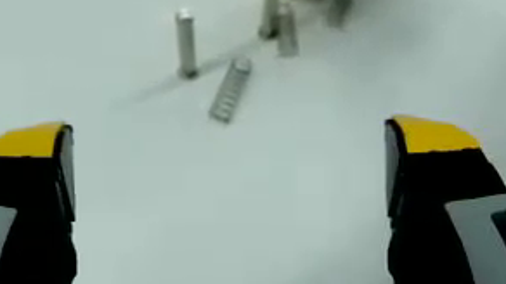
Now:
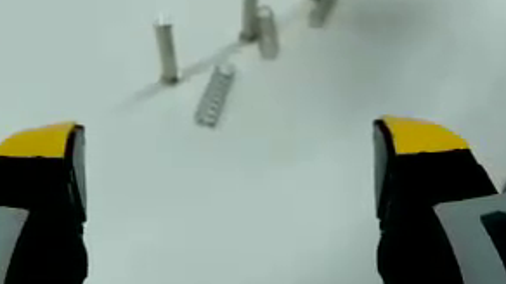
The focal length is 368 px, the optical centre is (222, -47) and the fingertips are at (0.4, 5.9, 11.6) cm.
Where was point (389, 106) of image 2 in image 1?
[402, 106]
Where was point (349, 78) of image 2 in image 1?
[366, 79]
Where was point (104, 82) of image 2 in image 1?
[115, 76]
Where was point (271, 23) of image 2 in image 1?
[290, 21]
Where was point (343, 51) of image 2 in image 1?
[361, 52]
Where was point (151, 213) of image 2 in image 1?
[161, 209]
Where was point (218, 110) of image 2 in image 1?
[233, 105]
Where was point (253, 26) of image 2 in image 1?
[273, 23]
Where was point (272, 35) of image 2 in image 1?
[291, 33]
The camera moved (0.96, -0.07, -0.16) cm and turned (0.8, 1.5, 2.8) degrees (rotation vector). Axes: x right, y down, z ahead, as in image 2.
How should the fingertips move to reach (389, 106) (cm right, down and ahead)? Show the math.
Same point in image 1: (402, 106)
Lens distortion: too large to triangulate
Estimated depth ≈ 23.4 cm
Right of the camera ≈ 12.3 cm
Down from the camera ≈ 11.3 cm
Offset = (right, down, depth) - fingertips = (12.3, 11.3, 23.4) - (0.4, 5.9, 11.6) = (11.9, 5.4, 11.8) cm
Between the fingers? no
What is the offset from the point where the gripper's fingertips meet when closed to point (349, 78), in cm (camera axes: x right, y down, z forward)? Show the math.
Same point in image 1: (366, 79)
Lens distortion: too large to triangulate
Estimated depth ≈ 26.2 cm
Right of the camera ≈ 9.9 cm
Down from the camera ≈ 9.7 cm
Offset = (right, down, depth) - fingertips = (9.9, 9.7, 26.2) - (0.4, 5.9, 11.6) = (9.5, 3.8, 14.6) cm
Between the fingers? no
